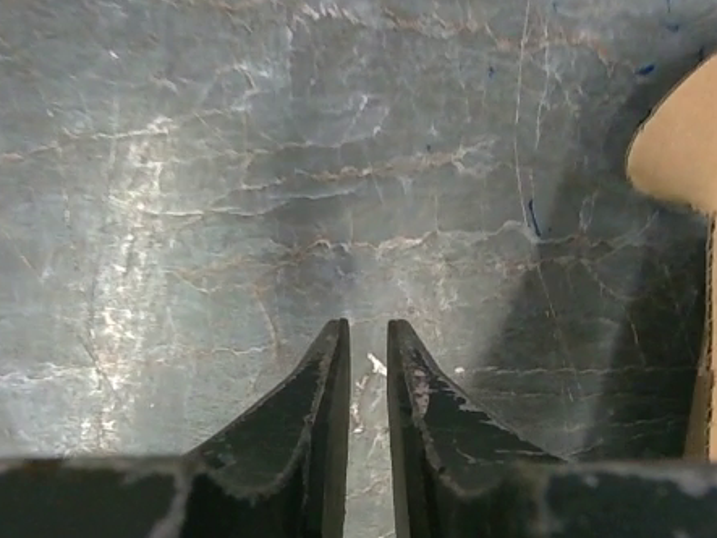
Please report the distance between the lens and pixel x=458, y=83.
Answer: 16.7 centimetres
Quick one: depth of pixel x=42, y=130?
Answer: 15.7 centimetres
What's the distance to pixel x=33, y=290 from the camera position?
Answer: 16.6 centimetres
